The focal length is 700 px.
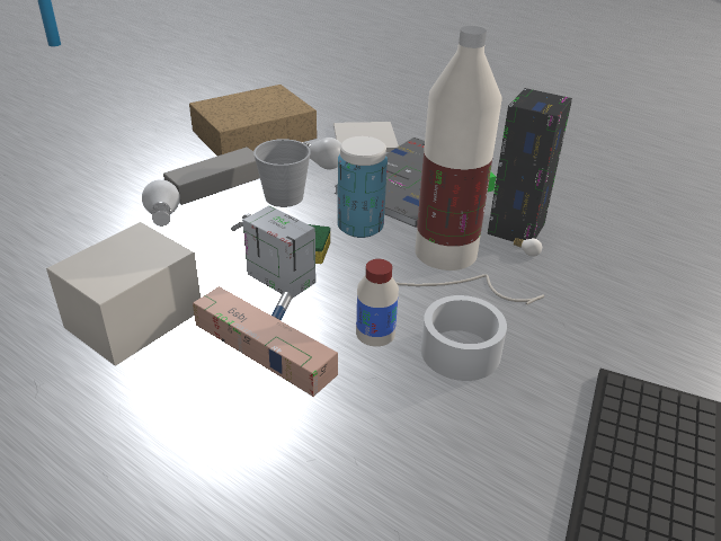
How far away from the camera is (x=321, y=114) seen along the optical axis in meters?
1.34

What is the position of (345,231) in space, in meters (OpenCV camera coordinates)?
(-0.022, -0.056, 1.004)

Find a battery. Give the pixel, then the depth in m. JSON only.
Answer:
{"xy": [282, 306], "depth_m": 0.858}

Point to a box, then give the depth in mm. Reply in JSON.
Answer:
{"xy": [279, 250], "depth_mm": 855}

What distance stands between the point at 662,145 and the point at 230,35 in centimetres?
102.4

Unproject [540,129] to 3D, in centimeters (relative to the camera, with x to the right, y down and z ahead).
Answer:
(23.2, -18.2, 89.9)

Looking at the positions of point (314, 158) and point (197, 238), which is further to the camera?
point (314, 158)

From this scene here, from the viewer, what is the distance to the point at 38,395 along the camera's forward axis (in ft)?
2.46

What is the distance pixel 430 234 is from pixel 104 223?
47.7 centimetres

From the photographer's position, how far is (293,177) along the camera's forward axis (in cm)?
103.3

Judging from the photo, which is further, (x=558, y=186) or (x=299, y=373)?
(x=558, y=186)

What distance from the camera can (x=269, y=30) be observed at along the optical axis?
1729 millimetres

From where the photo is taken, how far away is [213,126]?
1163 mm

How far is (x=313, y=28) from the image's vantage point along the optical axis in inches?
68.97

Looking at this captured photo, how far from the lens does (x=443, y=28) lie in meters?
1.78

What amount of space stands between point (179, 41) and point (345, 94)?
1.616 feet

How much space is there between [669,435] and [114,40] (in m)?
1.48

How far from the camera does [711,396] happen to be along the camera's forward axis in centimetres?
77.5

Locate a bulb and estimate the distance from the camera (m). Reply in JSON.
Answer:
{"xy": [530, 246], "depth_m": 0.966}

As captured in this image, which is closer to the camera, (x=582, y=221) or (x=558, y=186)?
(x=582, y=221)
